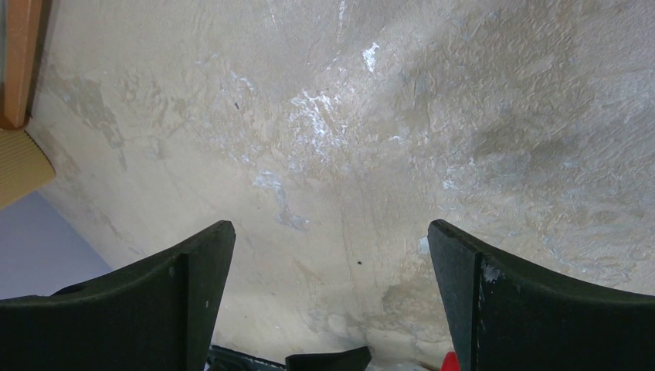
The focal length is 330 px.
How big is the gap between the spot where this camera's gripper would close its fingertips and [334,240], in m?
0.108

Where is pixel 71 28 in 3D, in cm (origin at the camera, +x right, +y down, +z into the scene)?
(-22.1, -13.6, 27.7)

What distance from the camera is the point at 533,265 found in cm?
9.1

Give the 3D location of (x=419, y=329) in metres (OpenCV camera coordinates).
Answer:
(0.069, 0.112, 0.267)

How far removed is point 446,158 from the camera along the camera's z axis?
166 mm

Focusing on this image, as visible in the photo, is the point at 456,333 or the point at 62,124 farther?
the point at 62,124

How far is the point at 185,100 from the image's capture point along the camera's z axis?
25.2cm

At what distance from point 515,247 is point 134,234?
55.2 centimetres

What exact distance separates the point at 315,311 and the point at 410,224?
7.39 inches

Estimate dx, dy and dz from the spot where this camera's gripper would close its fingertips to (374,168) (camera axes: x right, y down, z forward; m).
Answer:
(0.025, -0.028, 0.045)

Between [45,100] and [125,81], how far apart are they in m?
0.207

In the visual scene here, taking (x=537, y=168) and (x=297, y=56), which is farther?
(x=297, y=56)

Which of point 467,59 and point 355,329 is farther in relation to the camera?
point 355,329

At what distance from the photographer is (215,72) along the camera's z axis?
0.713 feet

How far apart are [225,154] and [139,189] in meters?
0.211

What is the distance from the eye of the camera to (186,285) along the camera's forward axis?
101mm

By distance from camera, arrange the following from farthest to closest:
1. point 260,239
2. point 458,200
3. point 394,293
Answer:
point 260,239 > point 394,293 > point 458,200

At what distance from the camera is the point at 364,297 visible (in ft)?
0.924

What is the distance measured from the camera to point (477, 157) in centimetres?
15.7

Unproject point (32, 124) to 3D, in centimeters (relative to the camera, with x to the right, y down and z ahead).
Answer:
(-43.8, -9.5, 47.9)

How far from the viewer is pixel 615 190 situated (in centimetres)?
13.4

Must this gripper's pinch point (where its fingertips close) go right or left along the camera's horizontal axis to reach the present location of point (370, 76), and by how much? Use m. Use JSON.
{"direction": "right", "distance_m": 0.019}

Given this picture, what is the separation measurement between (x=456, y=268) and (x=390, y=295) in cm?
15.3

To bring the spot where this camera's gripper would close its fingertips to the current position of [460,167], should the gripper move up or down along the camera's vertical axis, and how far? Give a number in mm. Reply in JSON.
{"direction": "up", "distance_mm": 27}

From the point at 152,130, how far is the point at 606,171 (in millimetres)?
330

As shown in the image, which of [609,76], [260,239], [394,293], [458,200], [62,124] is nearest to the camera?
[609,76]

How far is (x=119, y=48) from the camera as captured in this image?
0.845 feet
